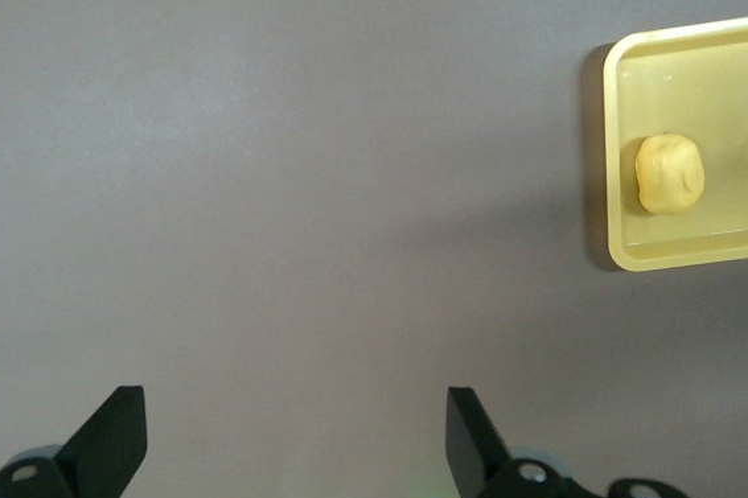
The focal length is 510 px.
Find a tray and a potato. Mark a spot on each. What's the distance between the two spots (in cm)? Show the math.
Tray: pixel (675, 255), depth ~ 59.0 cm
Potato: pixel (670, 172), depth ~ 54.3 cm
Difference in the image plane ~ 9.9 cm
Depth difference = 59.0 - 54.3 = 4.7 cm
Total distance = sqrt(difference in the image plane**2 + depth difference**2) = sqrt(9.9**2 + 4.7**2) = 11.0 cm
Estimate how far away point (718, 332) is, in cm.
61.5
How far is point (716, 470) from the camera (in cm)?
65.1
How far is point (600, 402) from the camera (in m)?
0.639
